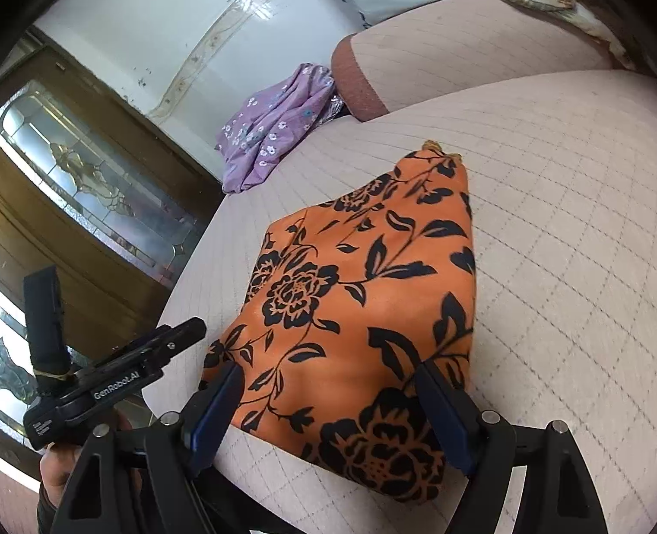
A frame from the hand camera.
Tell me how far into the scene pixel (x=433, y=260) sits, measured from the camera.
14.8 cm

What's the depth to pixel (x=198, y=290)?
49.0 cm

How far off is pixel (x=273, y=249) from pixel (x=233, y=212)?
44.2 cm

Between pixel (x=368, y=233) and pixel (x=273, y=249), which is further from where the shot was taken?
pixel (x=273, y=249)

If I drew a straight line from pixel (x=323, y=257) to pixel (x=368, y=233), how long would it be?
4.5 cm

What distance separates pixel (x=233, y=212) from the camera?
65.7 cm

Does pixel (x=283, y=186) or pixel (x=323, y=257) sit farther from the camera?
pixel (x=283, y=186)

